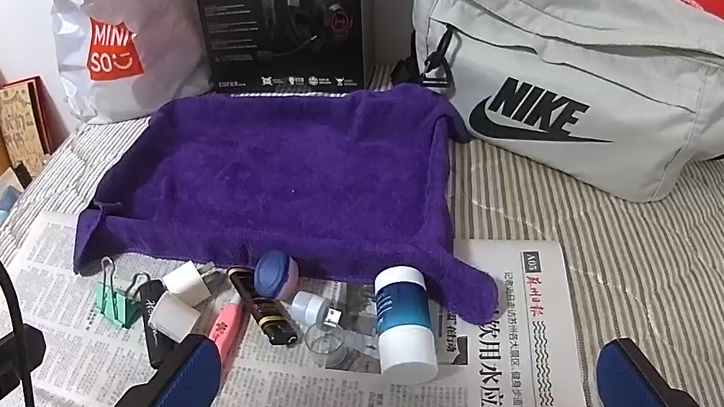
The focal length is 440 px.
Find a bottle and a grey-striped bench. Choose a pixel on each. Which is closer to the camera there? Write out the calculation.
Bottle: pixel (404, 324), depth ≈ 27.3 cm
Grey-striped bench: pixel (689, 299), depth ≈ 32.1 cm
Comparison: 27.3 < 32.1
Closer to the camera: bottle
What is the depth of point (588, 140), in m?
0.383
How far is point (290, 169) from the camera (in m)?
0.429
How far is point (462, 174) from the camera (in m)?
0.435
